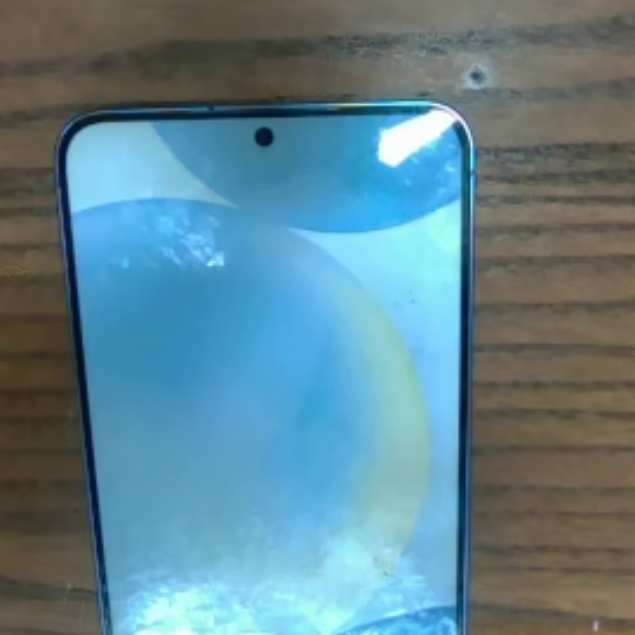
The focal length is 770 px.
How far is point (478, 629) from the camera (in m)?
0.169
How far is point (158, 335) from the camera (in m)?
0.142
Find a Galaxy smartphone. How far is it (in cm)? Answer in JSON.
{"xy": [269, 452], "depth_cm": 14.9}
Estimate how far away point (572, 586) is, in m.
0.168
